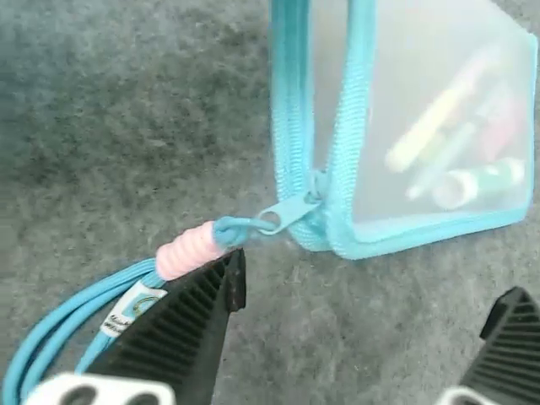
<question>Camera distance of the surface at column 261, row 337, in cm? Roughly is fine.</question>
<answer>Depth: 20 cm.</answer>
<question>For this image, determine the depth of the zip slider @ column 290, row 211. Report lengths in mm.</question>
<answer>Depth: 134 mm.</answer>
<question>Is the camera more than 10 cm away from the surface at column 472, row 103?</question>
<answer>yes</answer>
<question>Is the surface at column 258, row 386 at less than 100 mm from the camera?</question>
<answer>no</answer>
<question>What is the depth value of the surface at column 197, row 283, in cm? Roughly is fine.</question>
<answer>11 cm.</answer>
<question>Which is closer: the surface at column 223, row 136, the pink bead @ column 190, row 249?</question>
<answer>Pretty sure it's the pink bead @ column 190, row 249.</answer>
